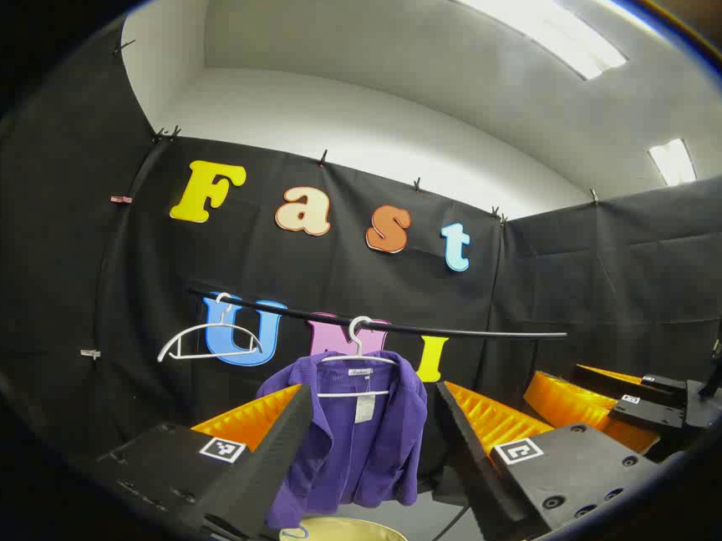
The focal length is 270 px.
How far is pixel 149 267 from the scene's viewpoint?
85.5cm

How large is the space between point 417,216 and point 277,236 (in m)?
0.680

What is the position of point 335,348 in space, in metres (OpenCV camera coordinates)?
(-0.106, 0.362, 1.046)

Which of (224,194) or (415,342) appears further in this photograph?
(415,342)

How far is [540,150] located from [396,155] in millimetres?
1512

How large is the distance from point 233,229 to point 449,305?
1.048 metres

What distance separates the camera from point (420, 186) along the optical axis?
136.8 centimetres

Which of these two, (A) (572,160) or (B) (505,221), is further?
(A) (572,160)

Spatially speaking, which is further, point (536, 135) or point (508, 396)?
point (536, 135)

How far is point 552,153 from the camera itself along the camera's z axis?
179.8cm

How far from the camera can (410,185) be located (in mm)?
1311

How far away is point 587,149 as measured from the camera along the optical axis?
1.509m

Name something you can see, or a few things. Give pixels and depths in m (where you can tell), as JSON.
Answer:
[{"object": "white hanger", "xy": [358, 356]}, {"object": "black rail", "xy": [426, 331], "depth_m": 0.504}, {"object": "purple jacket", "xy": [351, 438], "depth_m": 0.528}, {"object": "laundry hamper", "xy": [344, 537]}]

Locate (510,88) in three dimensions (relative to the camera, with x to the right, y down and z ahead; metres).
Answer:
(1.073, -1.504, 1.276)

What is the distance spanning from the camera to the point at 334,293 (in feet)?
3.548

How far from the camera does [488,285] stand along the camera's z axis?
131.0 cm

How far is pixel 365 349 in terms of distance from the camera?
109.5cm

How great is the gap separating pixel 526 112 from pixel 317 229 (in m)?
1.940
